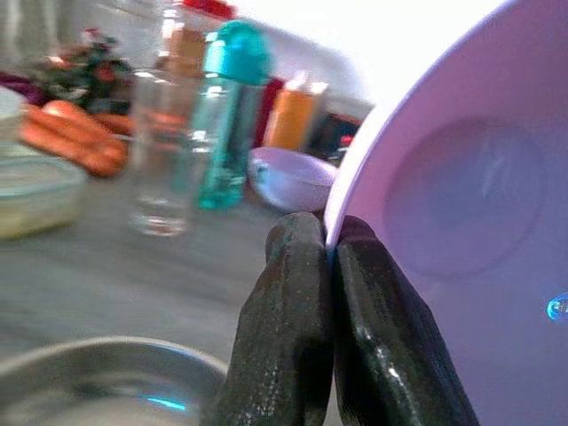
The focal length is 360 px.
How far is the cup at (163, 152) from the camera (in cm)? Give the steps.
Physical span ≈ 5.4 cm
Edges: (132, 151), (190, 154)
Span in pixels = √((190 − 132)² + (154 − 151)²) = 58 px
Depth = focal length × physical span / span in pixels = 360 × 5.4 / 58 = 33.5 cm
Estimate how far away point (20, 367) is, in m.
0.158
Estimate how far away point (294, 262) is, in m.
0.068
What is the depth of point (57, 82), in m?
0.557
